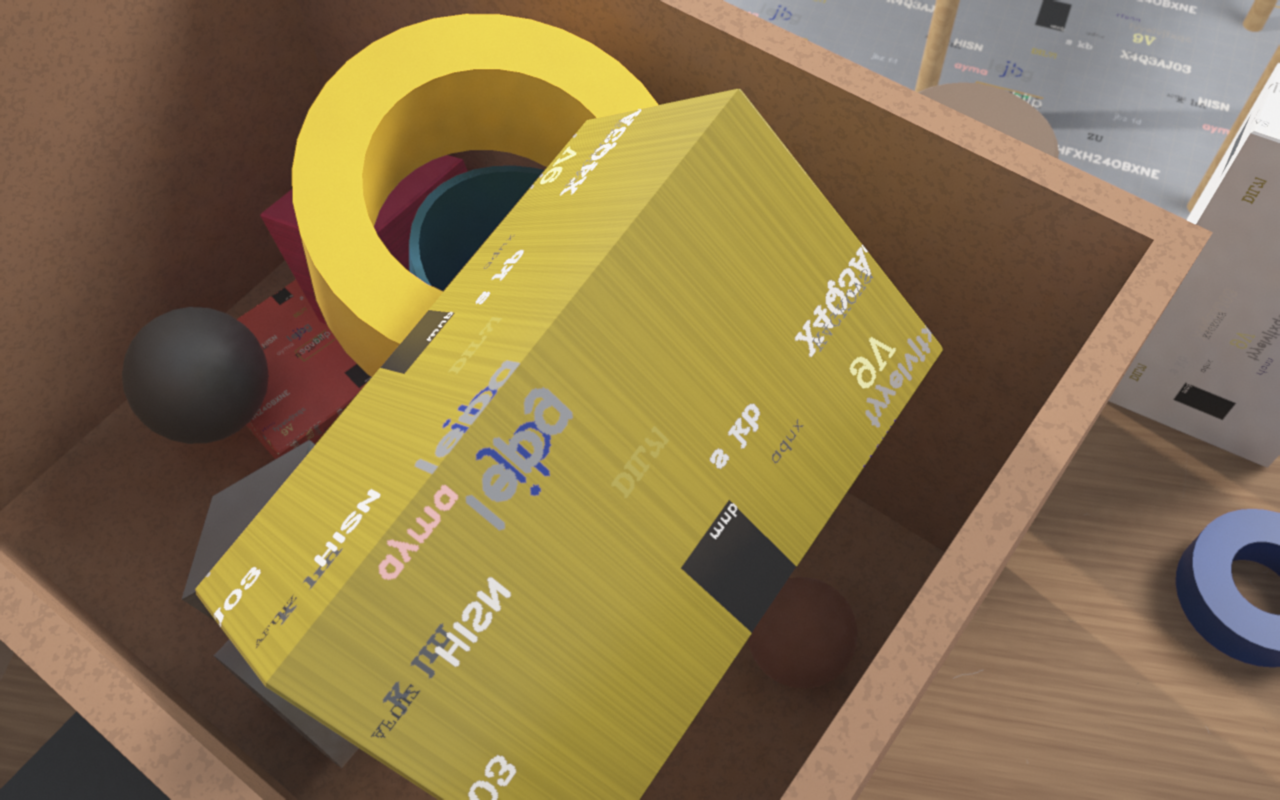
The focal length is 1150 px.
what is distance of the ball located at (195, 375) to the camera
I need it in centimetres.
44.9
Let me know the depth of the spot at (976, 467). I need it in centimetres.
42.6
What distance separates the spot at (145, 276) from the camera? I need it in centimetres.
50.8
How far away from the viewer does the box located at (581, 467) sit? I need it in centimetres.
24.3
closest to cam between the spot at (1044, 527) and the spot at (724, 6)?
spot at (724, 6)
What's the camera depth reading for the spot at (107, 442)? I need it in centimetres.
52.7
please estimate depth for the spot at (103, 377)
I need it in centimetres.
51.9
Give the depth of the spot at (881, 540) relative to the camera. I need it in centimetres.
49.1
